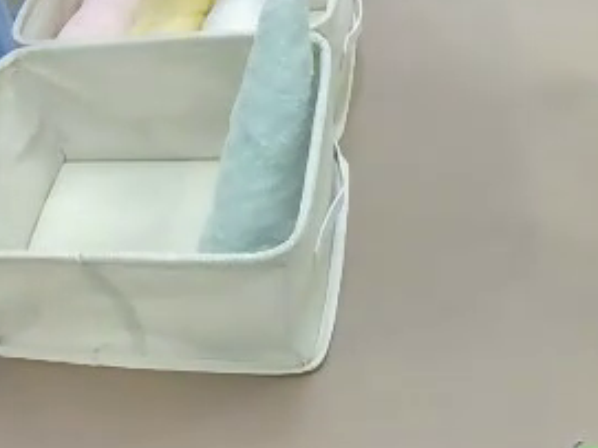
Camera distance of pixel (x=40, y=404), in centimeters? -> 57.1 cm from the camera.
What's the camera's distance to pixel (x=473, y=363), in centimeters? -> Around 55.9 cm.
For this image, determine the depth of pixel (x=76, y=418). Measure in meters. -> About 0.561 m from the camera.
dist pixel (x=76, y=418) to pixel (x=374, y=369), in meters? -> Roughly 0.221 m in a straight line.
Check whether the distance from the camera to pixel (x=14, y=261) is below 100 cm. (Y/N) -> Y
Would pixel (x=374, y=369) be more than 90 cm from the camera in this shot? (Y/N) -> N
